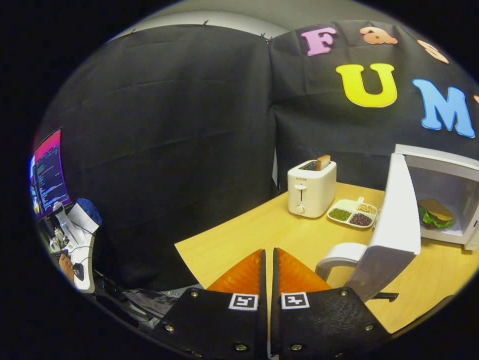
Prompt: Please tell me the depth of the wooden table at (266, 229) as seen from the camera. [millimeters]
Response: 442 millimeters

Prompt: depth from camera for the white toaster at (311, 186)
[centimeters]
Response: 41.4 centimeters

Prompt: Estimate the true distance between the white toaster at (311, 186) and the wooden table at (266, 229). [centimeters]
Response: 19.3 centimeters

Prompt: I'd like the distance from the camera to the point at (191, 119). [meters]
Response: 0.700 meters

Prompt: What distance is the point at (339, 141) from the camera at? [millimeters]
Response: 692 millimeters

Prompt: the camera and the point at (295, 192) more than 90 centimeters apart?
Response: No

